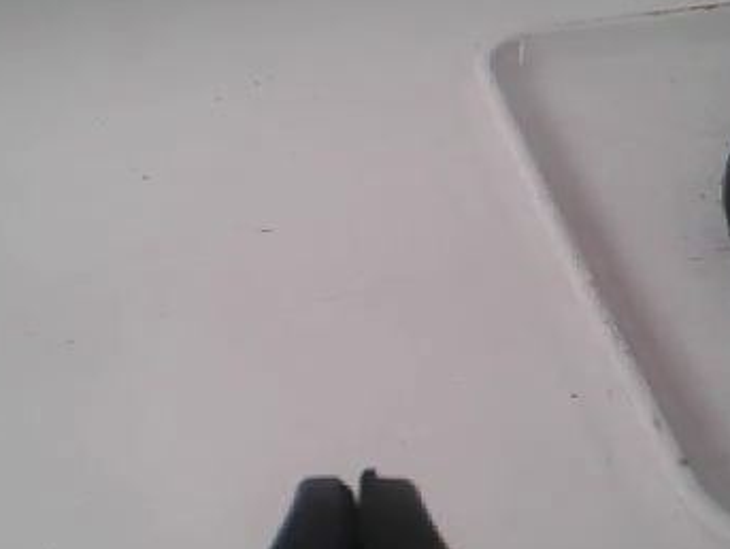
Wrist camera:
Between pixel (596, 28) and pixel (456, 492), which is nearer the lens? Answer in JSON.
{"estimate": "pixel (456, 492)"}
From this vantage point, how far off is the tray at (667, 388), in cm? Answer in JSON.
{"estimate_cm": 30.7}
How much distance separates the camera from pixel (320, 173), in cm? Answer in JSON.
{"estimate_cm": 38.9}
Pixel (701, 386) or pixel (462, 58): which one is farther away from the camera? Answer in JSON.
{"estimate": "pixel (462, 58)"}
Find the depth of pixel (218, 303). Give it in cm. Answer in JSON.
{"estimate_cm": 33.6}
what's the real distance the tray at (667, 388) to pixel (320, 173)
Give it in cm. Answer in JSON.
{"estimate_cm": 15.0}
